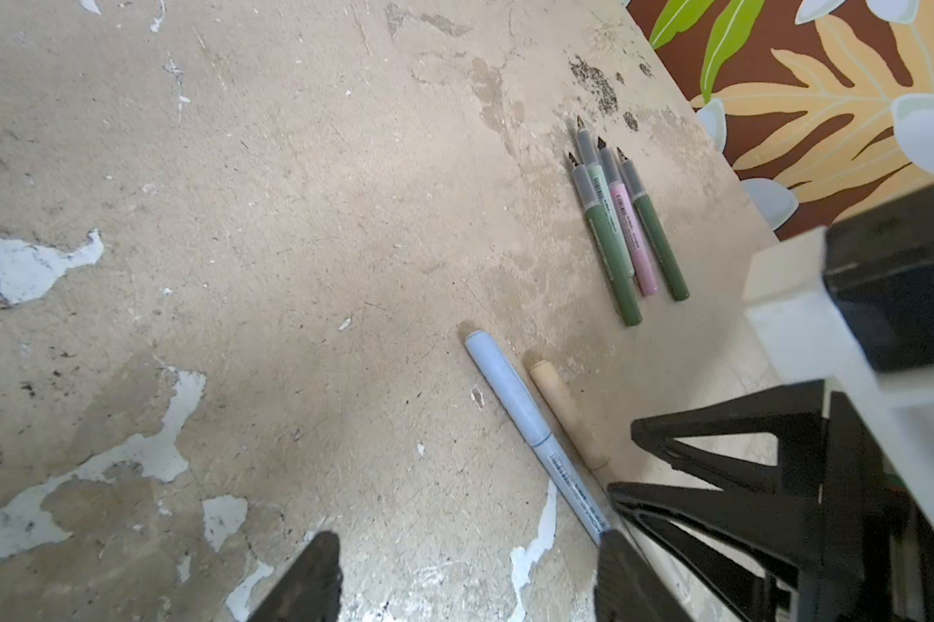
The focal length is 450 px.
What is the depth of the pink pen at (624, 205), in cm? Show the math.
Real size ≈ 11.7 cm
Edges: (604, 141), (652, 294)
Apparent size = √((652 - 604)² + (294 - 141)²) = 160 px
Depth = focal length × real size / apparent size = 450 × 11.7 / 160 = 32.9 cm
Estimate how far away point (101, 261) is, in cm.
15.5
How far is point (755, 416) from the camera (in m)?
0.181
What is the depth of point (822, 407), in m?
0.172
